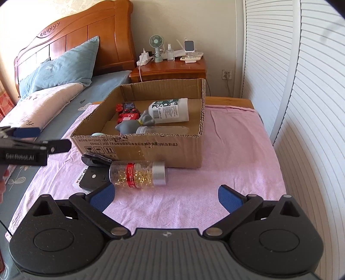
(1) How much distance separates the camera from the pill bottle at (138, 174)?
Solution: 0.244 meters, roughly.
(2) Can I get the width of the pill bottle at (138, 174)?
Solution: roughly 0.042 meters
